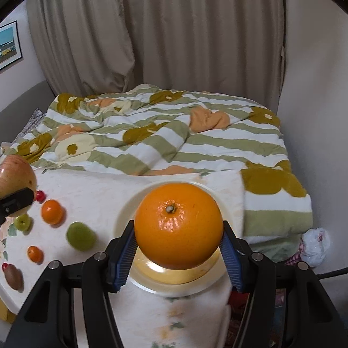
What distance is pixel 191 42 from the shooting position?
91.4 cm

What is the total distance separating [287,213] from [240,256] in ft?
1.330

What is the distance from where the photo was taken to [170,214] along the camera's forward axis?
0.088 meters

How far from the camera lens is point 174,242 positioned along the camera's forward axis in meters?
0.082

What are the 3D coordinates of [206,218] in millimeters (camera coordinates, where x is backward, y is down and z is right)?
(-88, 24, 18)

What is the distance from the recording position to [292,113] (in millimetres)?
769

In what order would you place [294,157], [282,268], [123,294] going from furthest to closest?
[294,157] → [123,294] → [282,268]

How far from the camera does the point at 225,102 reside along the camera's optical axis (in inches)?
38.31

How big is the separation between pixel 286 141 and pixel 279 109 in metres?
0.272

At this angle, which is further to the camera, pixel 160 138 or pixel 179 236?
pixel 160 138

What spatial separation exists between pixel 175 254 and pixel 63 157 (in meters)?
0.897

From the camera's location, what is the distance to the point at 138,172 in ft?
1.881

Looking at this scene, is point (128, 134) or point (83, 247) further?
point (128, 134)

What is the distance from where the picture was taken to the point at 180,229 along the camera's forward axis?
8.3cm

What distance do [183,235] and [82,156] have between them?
815 millimetres

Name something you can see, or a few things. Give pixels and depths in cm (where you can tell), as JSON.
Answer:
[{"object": "large orange", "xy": [178, 226], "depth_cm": 8.4}, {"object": "white floral cloth", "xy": [102, 192], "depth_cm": 33.9}, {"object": "cream plate", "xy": [123, 214], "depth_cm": 26.9}, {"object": "quilt", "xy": [166, 139], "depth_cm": 66.6}, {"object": "kiwi", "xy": [13, 276]}, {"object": "white bag", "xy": [316, 242]}]

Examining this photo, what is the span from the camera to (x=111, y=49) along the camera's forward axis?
0.914 metres

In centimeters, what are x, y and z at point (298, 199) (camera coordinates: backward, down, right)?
(-36.3, 6.7, 35.0)
